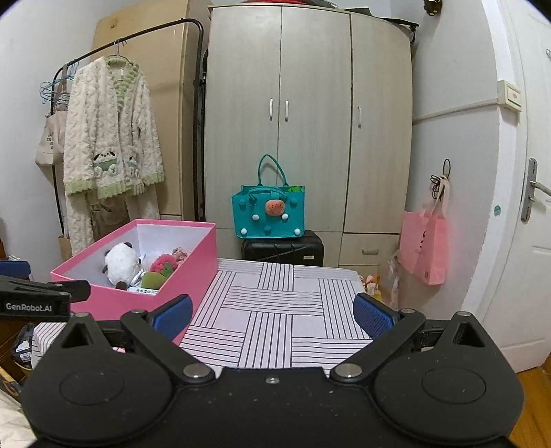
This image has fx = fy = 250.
How far away from the viewer does the striped table at column 276, row 310 sit, in mm? Reply in plain English.
=> Maybe 435 millimetres.
Judging by depth only, is the red plush strawberry at column 162, row 263 nearer to the viewer than the point at column 435, row 207?
=> yes
How far away from the viewer does the wardrobe at column 310, row 120 sit, in mm? Reply in plain English.
=> The wardrobe at column 310, row 120 sits about 1097 millimetres away.
Depth estimate for the white plush panda at column 120, row 261, please. Report lengths in mm. Reply in plain English.
=> The white plush panda at column 120, row 261 sits about 411 millimetres away.
Tell which is farther away: the pink box at column 193, row 255 or the point at column 207, row 250. Reply in plain English.
=> Farther: the point at column 207, row 250
The pink box at column 193, row 255 is how far from the wardrobe at column 310, row 120, in mm? Reply in plain English.
=> approx 962 millimetres
